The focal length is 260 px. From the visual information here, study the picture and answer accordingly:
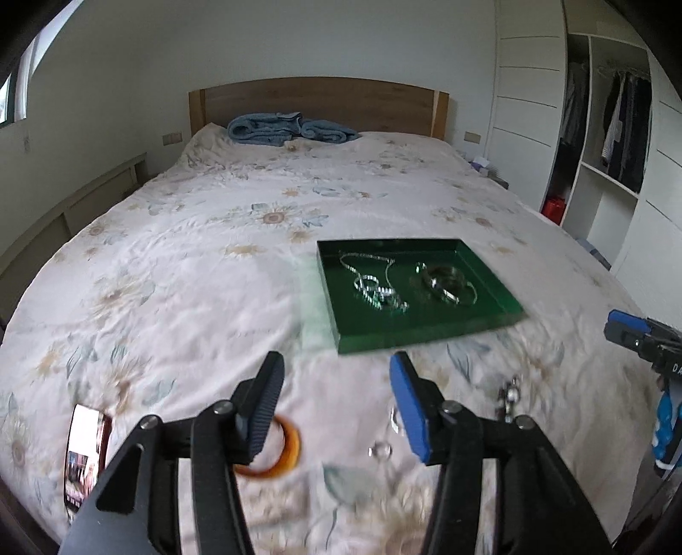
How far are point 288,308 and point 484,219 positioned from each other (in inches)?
24.97

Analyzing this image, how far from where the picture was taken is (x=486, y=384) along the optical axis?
0.271m

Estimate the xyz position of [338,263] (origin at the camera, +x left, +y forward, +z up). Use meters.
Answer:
(-0.002, 0.450, 0.042)

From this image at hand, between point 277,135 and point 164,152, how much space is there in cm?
103.3

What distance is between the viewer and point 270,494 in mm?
178

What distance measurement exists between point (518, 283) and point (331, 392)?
42.0 cm

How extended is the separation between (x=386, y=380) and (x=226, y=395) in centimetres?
17.8

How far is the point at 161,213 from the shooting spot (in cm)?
63.8

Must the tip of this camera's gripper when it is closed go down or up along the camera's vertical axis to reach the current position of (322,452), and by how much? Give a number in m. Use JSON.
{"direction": "down", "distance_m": 0.123}

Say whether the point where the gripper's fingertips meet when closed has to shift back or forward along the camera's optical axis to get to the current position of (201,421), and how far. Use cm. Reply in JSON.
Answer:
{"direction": "back", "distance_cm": 6.7}

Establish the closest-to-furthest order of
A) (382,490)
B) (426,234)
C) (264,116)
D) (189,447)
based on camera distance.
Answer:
(189,447)
(382,490)
(426,234)
(264,116)

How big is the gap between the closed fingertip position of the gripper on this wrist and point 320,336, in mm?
198

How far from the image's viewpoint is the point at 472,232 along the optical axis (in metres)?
0.590

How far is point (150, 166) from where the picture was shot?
1.512 m

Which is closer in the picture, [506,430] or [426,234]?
[506,430]

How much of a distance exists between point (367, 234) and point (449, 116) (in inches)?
71.93

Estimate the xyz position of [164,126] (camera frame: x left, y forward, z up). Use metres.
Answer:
(1.279, 1.344, 1.191)

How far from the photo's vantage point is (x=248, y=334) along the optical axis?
0.321 m

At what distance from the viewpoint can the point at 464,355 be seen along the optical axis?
30.4 cm

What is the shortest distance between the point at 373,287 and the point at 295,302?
0.118 metres

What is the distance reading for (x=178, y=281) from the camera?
0.395 metres

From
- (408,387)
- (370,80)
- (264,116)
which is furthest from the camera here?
(370,80)

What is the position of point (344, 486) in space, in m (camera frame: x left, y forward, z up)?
(-0.006, 0.189, -0.182)

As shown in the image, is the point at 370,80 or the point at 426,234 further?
the point at 370,80

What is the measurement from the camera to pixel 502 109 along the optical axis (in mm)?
1437

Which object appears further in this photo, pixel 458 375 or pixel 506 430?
pixel 458 375

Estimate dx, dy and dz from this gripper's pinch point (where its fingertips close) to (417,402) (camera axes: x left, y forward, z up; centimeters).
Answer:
(-2.7, -5.2, -0.4)
